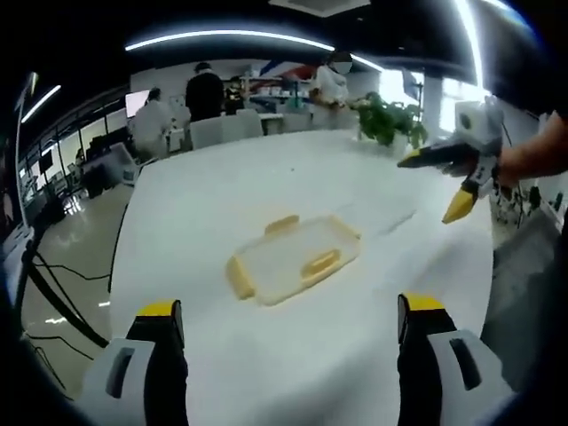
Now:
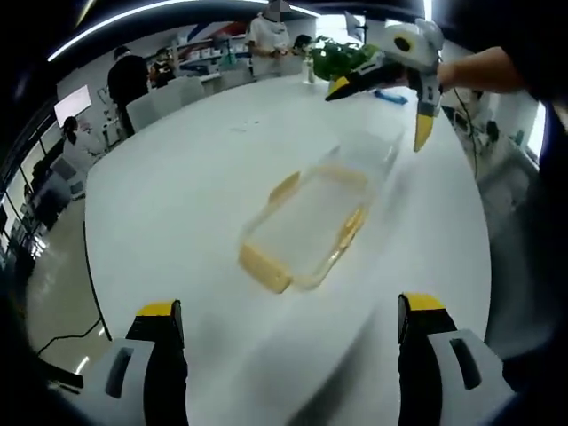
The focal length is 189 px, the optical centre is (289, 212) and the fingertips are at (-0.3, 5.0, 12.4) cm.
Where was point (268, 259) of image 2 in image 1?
[244, 275]
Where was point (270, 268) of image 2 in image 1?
[243, 281]
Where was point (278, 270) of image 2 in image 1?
[248, 284]
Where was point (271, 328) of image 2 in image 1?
[222, 323]
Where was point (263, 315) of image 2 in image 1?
[221, 312]
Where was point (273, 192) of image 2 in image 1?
[269, 224]
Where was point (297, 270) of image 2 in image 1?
[262, 288]
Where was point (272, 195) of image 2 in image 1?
[268, 228]
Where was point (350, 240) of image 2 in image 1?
[319, 279]
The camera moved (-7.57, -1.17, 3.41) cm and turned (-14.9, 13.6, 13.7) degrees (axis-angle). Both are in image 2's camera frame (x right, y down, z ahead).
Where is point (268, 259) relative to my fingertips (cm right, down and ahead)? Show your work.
Match in image 1: (244, 275)
Lens distortion: small
Corrected for the turn = (244, 275) rotated by (14.9, -13.6, -13.7) degrees = (209, 241)
Shift in x = 209 - 268 = -59 px
Pixels from centre = 209 - 289 = -80 px
Depth = (focal length * move right - pixels from centre * move ahead) / shift = (189 * (-7.57) - (-80) * 3.41) / (-59) = (-1430.73 - (-272.8)) / (-59) = -1157.93 / (-59) = 19.6 cm
Right of the camera = (x - centre x) * depth / focal length = (268 - 289) * 19.6 / 189 = -2.2 cm
Down from the camera = (y - centre y) * depth / focal length = (259 - 212) * 19.6 / 189 = 4.9 cm
From the fingertips = (right, down, depth) - fingertips = (-2.2, 4.9, 19.6) - (-0.3, 5.0, 12.4) = (-1.9, -0.1, 7.2) cm
Between the fingers? no
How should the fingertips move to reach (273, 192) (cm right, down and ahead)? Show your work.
Match in image 1: (269, 224)
Lens distortion: small
Corrected for the turn = (269, 224) rotated by (14.9, -13.6, -13.7) degrees = (219, 184)
Shift in x = 219 - 273 = -54 px
Pixels from centre = 219 - 289 = -70 px
Depth = (focal length * move right - pixels from centre * move ahead) / shift = (189 * (-7.57) - (-70) * 3.41) / (-54) = (-1430.73 - (-238.7)) / (-54) = -1192.03 / (-54) = 22.1 cm
Right of the camera = (x - centre x) * depth / focal length = (273 - 289) * 22.1 / 189 = -1.9 cm
Down from the camera = (y - centre y) * depth / focal length = (192 - 212) * 22.1 / 189 = -2.3 cm
From the fingertips = (right, down, depth) - fingertips = (-1.9, -2.3, 22.1) - (-0.3, 5.0, 12.4) = (-1.6, -7.3, 9.7) cm
Between the fingers? no
